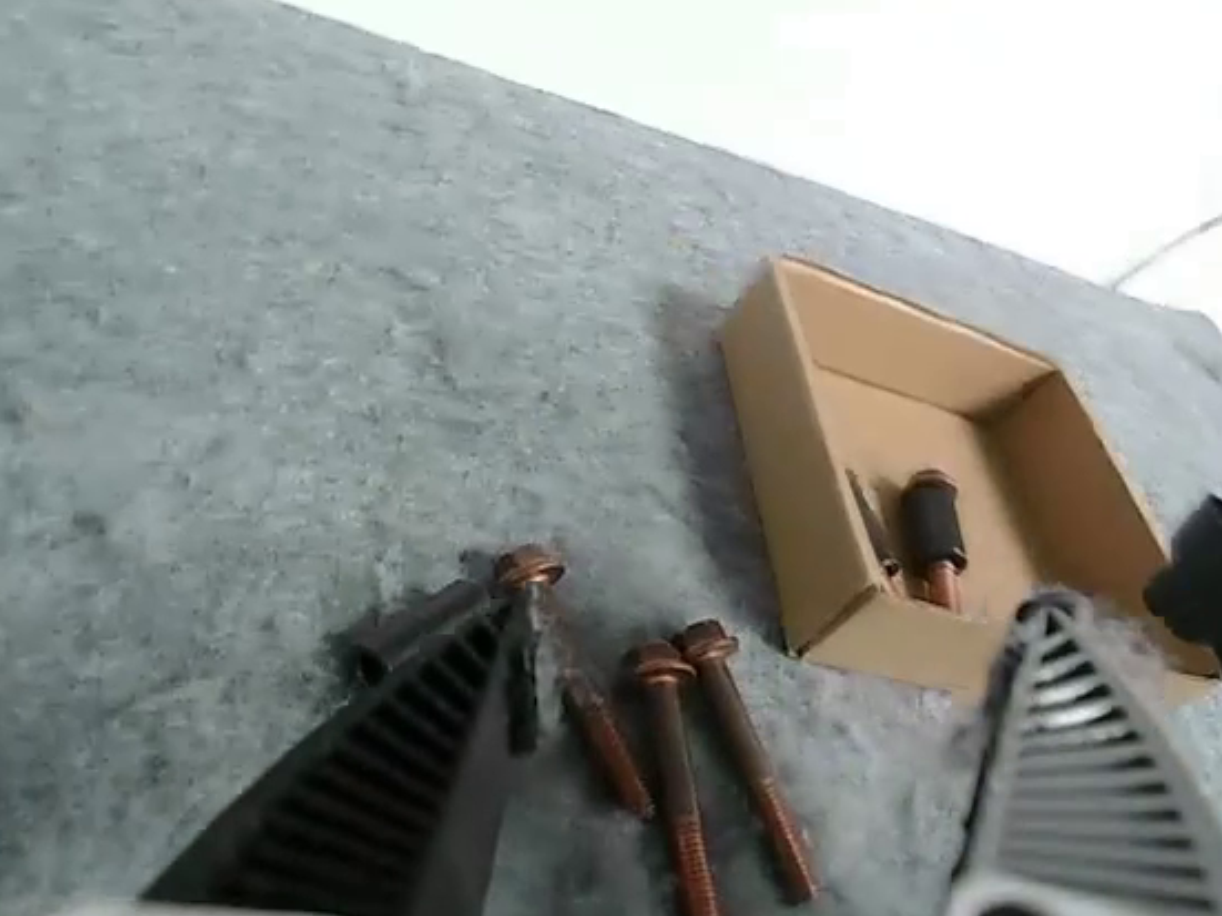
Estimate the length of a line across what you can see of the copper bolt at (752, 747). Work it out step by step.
Physical size ≈ 7.2 cm
Edge pixels: (697, 622), (816, 891)
Apparent size = sqrt((816 - 697)^2 + (891 - 622)^2) = 294 px
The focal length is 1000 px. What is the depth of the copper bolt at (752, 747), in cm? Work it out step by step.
Distance from the camera = focal length * physical size / apparent size = 1000 * 7.2 / 294 = 24.5 cm
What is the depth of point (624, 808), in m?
0.24
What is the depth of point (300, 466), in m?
0.26
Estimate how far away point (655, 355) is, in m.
0.36
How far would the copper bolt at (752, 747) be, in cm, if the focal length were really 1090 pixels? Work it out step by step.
Distance from the camera = focal length * physical size / apparent size = 1090 * 7.2 / 294 = 26.7 cm
